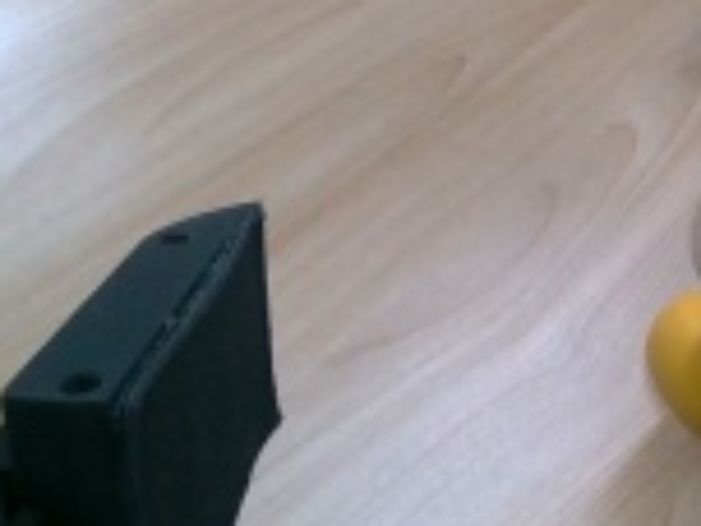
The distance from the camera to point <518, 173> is thirty-three centimetres.
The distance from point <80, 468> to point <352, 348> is twenty-two centimetres.
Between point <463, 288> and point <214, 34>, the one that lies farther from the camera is point <214, 34>.
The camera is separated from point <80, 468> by seven centimetres.
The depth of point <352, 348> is twenty-nine centimetres.
